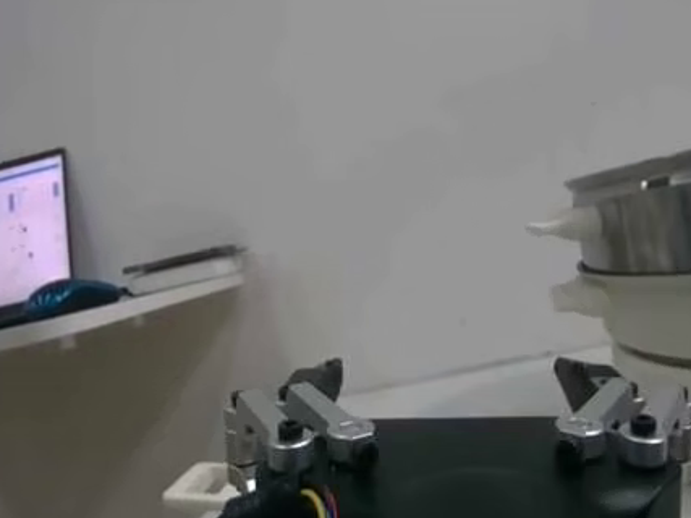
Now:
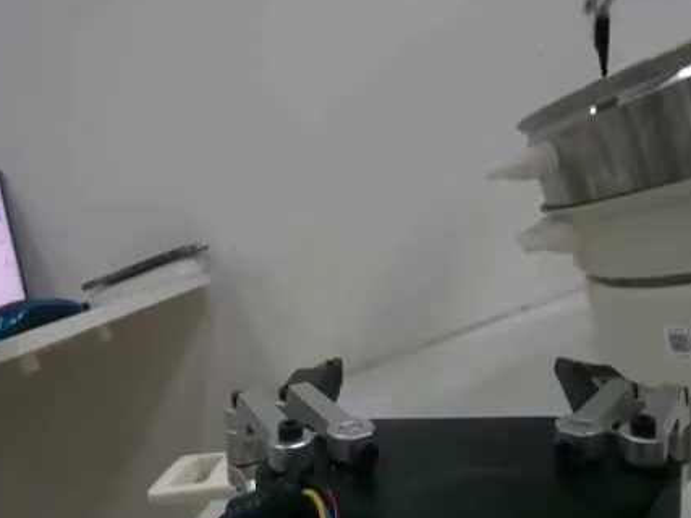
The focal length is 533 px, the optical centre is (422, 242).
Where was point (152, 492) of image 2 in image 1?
[167, 497]
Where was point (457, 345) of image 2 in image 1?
[474, 382]
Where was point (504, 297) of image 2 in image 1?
[527, 340]
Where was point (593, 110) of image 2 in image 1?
[643, 185]
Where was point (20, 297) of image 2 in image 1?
[66, 274]
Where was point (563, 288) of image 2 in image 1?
[591, 341]
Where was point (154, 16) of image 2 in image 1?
[229, 24]
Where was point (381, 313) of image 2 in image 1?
[403, 338]
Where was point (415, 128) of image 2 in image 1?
[462, 163]
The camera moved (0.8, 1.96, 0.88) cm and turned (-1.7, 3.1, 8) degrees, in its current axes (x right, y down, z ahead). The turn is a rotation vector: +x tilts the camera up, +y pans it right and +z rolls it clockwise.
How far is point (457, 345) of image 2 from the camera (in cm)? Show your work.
In image 1: (474, 382)
Lens distortion: small
Corrected for the turn = (474, 382) rotated by (1.7, -3.1, -8) degrees = (462, 358)
Parallax in y = 358 - 345 = 13 px
Pixels from centre = 358 - 242 = 116 px
Depth = (focal length × move down - pixels from centre × move ahead) / parallax = (533 × 1.96 - 116 × 0.88) / 13 = (1044.68 - 102.08) / 13 = 942.6 / 13 = 72.5 cm
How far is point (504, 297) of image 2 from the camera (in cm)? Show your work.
In image 1: (527, 340)
Lens distortion: small
Corrected for the turn = (527, 340) rotated by (1.7, -3.1, -8) degrees = (508, 310)
Parallax in y = 310 - 297 = 13 px
Pixels from centre = 310 - 242 = 68 px
Depth = (focal length × move down - pixels from centre × move ahead) / parallax = (533 × 1.96 - 68 × 0.88) / 13 = (1044.68 - 59.84) / 13 = 984.84 / 13 = 75.8 cm
